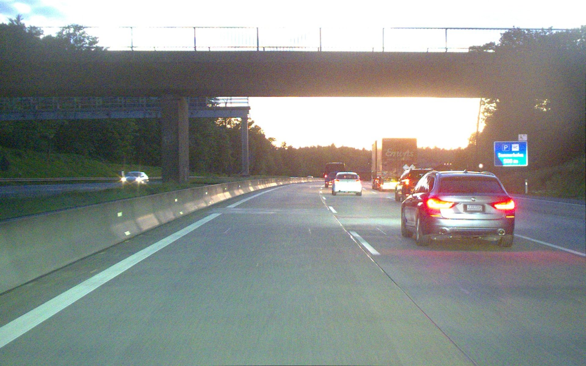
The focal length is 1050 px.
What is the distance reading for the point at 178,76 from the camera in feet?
148

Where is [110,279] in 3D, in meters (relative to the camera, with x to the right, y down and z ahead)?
(-2.35, 1.29, 13.55)

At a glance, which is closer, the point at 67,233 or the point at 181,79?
the point at 67,233

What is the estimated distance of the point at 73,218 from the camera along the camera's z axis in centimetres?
1659

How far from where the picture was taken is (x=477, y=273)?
1474 centimetres

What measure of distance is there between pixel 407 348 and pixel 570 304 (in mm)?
3623

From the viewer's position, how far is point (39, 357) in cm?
806

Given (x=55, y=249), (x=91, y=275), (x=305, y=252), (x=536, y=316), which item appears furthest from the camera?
(x=305, y=252)

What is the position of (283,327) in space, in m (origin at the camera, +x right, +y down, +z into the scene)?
(-0.07, 1.38, 9.78)

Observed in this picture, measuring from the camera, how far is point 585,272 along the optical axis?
15.2m

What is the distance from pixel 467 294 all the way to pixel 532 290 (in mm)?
903

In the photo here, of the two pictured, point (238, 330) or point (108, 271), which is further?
point (108, 271)

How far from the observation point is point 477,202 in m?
18.0

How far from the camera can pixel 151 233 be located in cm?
2278

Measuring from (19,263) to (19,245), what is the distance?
261 mm

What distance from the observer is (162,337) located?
9.08 m

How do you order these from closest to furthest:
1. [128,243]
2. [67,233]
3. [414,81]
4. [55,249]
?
[55,249]
[67,233]
[128,243]
[414,81]

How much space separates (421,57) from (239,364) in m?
36.7

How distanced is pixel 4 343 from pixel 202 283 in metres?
4.73

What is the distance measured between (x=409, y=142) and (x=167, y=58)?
34.0m

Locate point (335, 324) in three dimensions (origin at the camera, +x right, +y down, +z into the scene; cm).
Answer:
(42, 137, 992)

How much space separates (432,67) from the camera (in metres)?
45.0

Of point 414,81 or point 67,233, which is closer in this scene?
point 67,233
